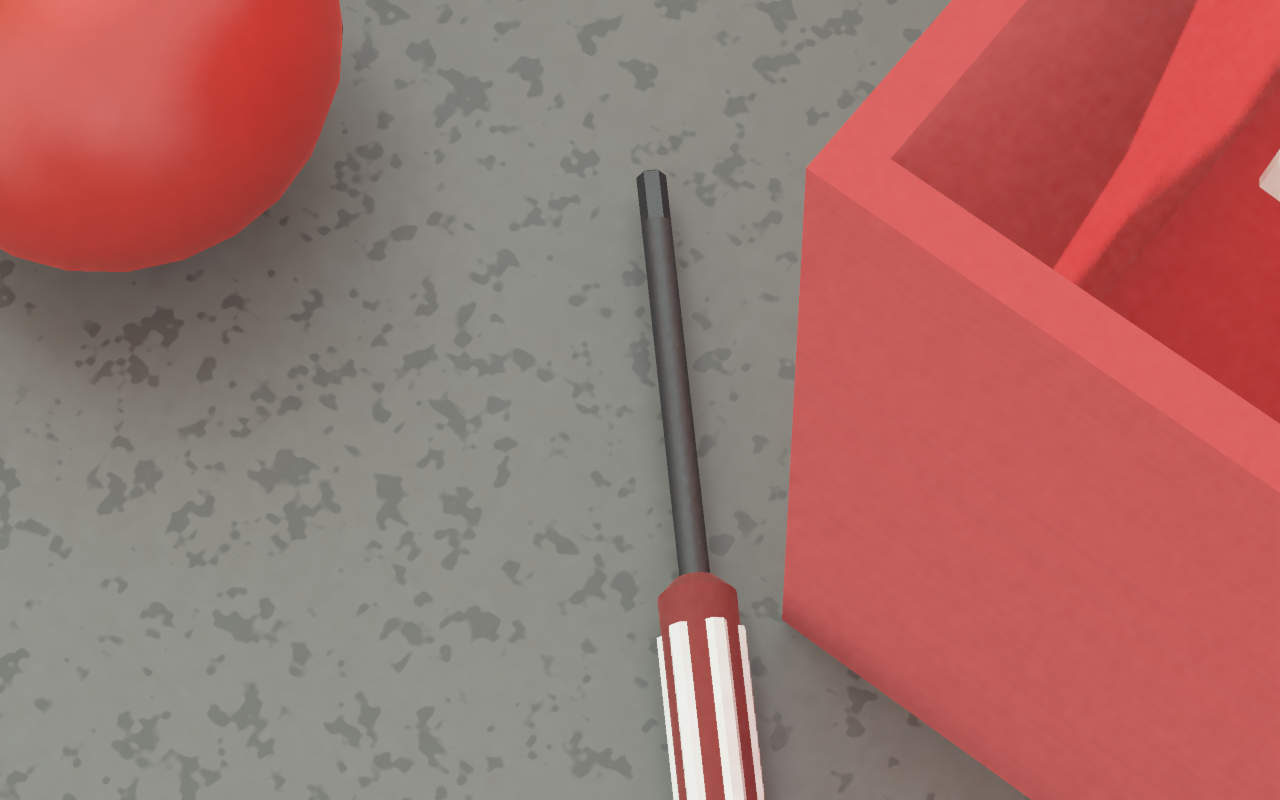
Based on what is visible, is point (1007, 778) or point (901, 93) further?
point (1007, 778)

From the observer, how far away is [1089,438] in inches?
24.50

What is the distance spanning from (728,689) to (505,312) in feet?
0.293

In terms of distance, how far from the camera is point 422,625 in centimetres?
77.0

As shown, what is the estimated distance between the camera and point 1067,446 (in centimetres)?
63.0

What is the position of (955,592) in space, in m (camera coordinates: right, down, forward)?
(0.051, 0.031, 0.704)

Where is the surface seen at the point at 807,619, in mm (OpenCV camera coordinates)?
(29, 38, 761)

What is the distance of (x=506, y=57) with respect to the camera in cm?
81.8

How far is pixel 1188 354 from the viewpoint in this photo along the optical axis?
0.788 m

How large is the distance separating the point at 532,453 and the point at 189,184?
0.081 meters

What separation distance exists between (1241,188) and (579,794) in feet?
0.548

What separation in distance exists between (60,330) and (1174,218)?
0.668 ft

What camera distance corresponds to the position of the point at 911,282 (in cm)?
62.2

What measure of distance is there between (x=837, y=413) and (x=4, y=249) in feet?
0.567

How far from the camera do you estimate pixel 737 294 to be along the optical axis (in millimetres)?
797

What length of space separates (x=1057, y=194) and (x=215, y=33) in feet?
0.477

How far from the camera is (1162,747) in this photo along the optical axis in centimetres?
69.6

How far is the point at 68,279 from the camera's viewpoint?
799 mm

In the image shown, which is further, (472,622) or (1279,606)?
(472,622)

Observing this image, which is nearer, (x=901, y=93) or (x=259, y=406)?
(x=901, y=93)

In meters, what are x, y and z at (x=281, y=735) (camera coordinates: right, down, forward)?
(-0.062, 0.058, 0.762)
